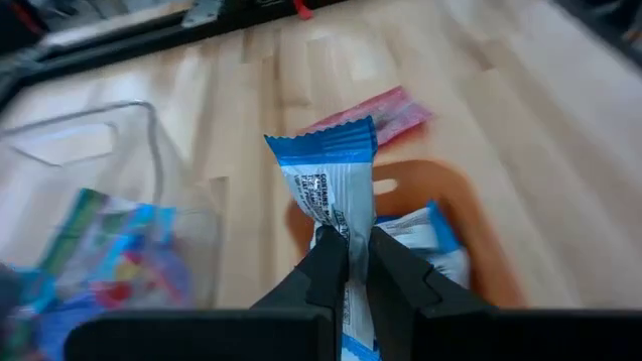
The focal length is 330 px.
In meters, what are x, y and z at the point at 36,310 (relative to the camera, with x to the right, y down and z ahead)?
(-0.176, 0.080, 0.201)

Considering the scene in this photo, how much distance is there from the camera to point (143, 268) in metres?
0.202

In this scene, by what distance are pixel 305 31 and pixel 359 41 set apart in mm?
82

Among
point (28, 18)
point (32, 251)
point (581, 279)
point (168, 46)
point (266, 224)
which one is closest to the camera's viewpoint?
point (581, 279)

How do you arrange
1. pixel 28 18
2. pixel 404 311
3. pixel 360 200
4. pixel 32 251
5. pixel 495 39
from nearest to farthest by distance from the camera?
pixel 404 311 < pixel 360 200 < pixel 32 251 < pixel 495 39 < pixel 28 18

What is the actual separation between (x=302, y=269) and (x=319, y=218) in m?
0.026

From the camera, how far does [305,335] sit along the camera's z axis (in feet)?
0.116

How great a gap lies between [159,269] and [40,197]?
0.782ft

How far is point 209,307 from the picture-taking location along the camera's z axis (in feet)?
0.739

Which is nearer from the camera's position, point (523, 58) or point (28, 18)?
point (523, 58)

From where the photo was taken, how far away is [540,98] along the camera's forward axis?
0.274 m

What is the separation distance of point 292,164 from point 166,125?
1.052 ft

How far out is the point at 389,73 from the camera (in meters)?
0.339

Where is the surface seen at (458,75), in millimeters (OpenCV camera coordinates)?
(132, -102, 314)

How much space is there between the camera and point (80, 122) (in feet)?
1.355

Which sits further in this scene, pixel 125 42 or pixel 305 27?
pixel 125 42

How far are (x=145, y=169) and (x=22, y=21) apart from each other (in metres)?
3.954

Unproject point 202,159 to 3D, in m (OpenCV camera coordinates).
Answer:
(-0.116, -0.020, 0.320)

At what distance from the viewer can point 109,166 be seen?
345 mm

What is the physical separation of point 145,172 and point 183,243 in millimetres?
108

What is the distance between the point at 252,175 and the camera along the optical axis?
292mm

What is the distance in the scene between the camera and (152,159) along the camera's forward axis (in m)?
0.337

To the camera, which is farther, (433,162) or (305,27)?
(305,27)
